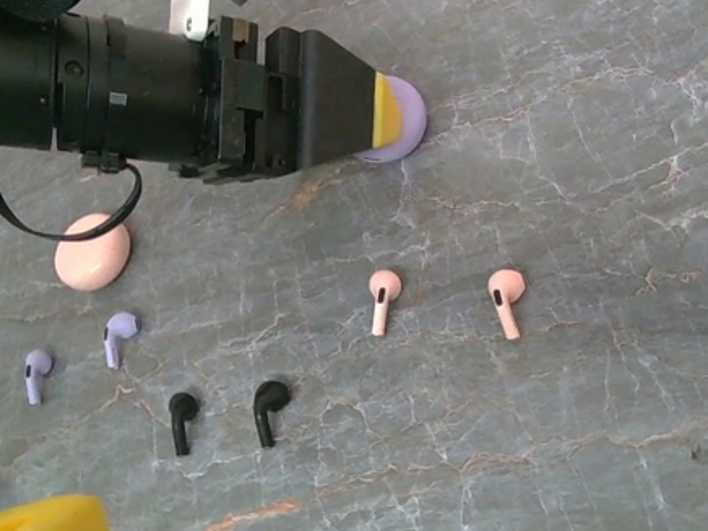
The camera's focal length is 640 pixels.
The distance between the lens and the point at (x=395, y=124) is 0.30 metres.
The distance from the point at (x=674, y=254) to the point at (x=640, y=320) is 0.03 metres.
The point at (x=606, y=184) has a depth from the camera of 0.29 metres.
